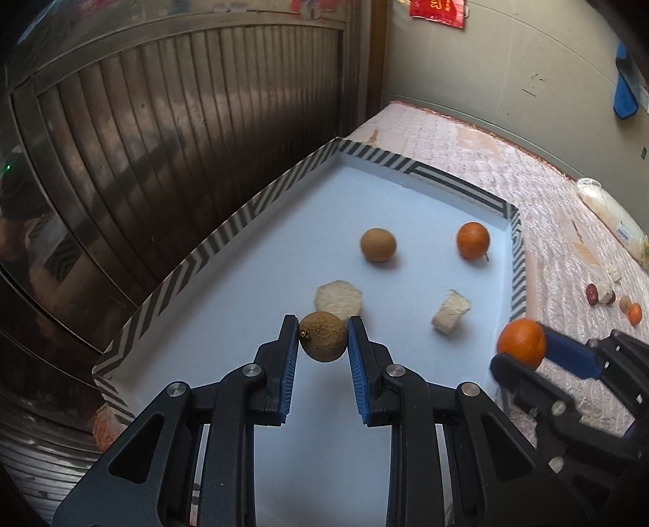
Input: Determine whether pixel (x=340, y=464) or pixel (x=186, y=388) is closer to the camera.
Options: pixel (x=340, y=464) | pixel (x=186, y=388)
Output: pixel (x=186, y=388)
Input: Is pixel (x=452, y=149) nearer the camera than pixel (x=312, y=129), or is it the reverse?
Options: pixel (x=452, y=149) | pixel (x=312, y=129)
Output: pixel (x=452, y=149)
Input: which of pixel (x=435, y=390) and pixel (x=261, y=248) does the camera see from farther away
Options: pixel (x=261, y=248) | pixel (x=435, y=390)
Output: pixel (x=261, y=248)
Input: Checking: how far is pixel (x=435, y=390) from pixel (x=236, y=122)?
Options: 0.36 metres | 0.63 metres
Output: 0.36 metres
